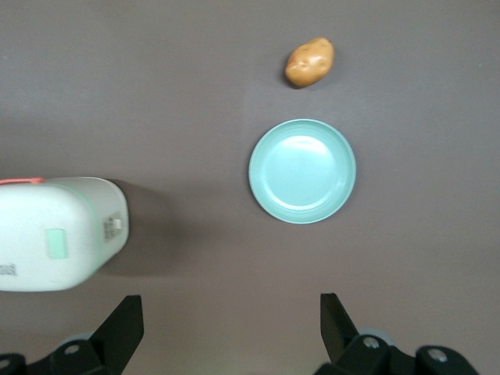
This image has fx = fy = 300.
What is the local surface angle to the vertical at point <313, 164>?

87°

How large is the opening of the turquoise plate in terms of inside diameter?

19 cm

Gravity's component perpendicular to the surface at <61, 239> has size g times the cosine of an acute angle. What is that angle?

6°

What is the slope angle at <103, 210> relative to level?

86°

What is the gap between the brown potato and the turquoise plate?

6 cm

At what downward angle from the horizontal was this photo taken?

82°

